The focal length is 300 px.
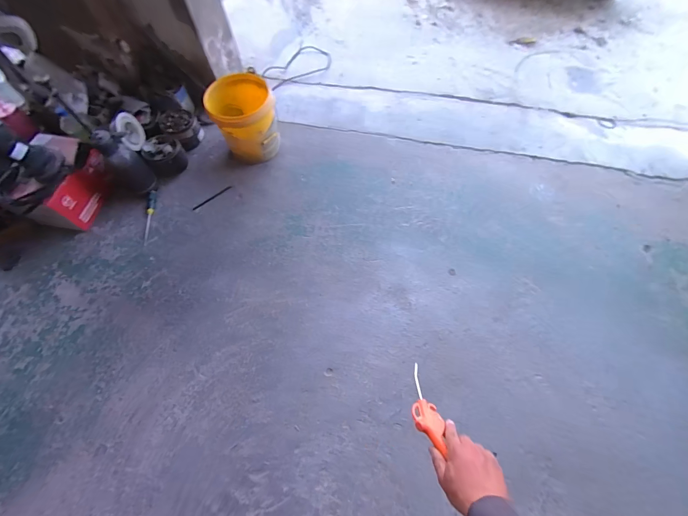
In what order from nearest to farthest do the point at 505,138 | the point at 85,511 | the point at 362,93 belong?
1. the point at 85,511
2. the point at 505,138
3. the point at 362,93

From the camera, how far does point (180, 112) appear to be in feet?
4.357

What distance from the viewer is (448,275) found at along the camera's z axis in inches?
43.55

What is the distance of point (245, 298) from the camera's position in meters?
1.078

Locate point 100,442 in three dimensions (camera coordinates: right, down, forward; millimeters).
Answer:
(-731, 552, 909)

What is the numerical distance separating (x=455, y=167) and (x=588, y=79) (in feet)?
3.592

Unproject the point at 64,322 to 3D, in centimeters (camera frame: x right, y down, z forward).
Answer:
(-98.3, 22.7, 106.8)

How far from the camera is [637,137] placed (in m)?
1.410

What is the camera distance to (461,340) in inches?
39.63

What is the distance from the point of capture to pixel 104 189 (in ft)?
4.055

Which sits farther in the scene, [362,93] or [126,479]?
[362,93]

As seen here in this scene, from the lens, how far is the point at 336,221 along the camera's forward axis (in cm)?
121.3

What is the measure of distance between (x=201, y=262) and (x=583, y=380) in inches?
53.77

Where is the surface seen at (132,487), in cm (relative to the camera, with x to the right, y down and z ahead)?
(-59.2, 64.2, 84.9)

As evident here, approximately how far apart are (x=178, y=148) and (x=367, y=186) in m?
0.835

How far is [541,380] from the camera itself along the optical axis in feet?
3.100

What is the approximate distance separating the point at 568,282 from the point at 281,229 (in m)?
1.103

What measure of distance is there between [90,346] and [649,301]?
1.955 meters

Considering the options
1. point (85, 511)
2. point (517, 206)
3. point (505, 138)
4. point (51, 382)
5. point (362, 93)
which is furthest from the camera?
point (362, 93)

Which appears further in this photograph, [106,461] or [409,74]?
[409,74]

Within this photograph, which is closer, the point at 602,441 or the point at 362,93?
the point at 602,441

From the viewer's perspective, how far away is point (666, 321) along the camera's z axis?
1.047m

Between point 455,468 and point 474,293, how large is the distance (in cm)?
69.5
